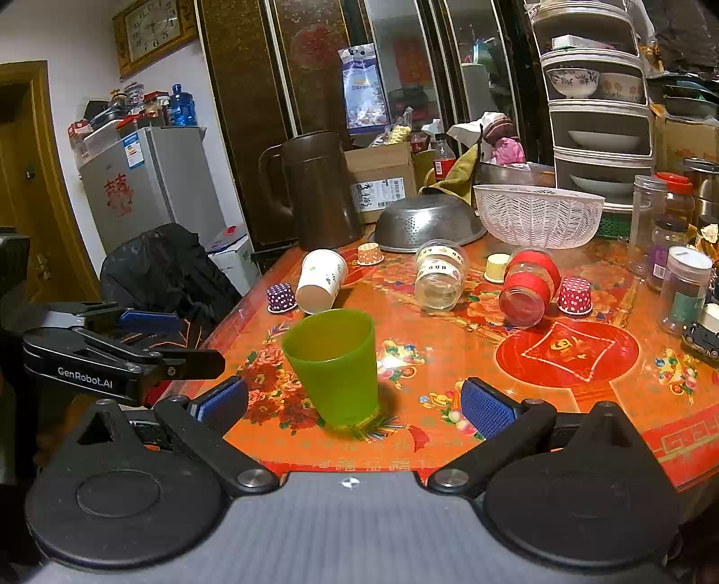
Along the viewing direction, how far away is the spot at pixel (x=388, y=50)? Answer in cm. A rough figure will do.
Roughly 102 centimeters.
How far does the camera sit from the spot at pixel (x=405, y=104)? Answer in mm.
I'd say 1113 millimeters.
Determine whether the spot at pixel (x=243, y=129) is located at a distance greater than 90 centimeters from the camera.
yes
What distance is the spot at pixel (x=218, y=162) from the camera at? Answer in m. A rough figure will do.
Roughly 1.78 meters from the viewpoint.
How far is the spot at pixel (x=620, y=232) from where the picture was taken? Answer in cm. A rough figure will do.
49 centimeters, roughly.
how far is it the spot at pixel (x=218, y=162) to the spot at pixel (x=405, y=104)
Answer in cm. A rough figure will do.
About 122 centimeters apart.
